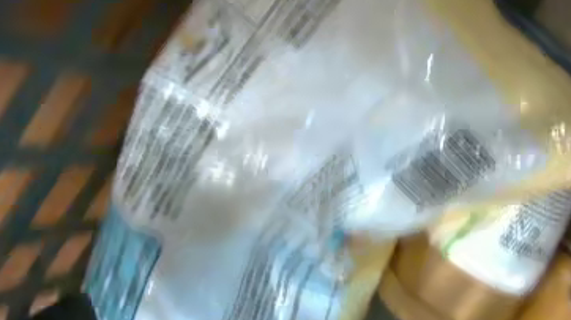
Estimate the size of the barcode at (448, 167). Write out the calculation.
Actual span ≈ 2.5 cm
Edge pixels: (409, 198), (479, 144)
Span in the image = √((479 - 409)² + (198 - 144)²) = 88 px
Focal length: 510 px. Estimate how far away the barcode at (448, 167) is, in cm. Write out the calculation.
Distance = focal length · actual span / span in the image = 510 · 2.5 / 88 = 14.5 cm
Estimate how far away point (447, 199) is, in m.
0.146
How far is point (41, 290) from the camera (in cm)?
20.0
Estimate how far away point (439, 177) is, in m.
0.145
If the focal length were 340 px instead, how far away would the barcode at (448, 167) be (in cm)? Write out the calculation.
Distance = focal length · actual span / span in the image = 340 · 2.5 / 88 = 9.7 cm
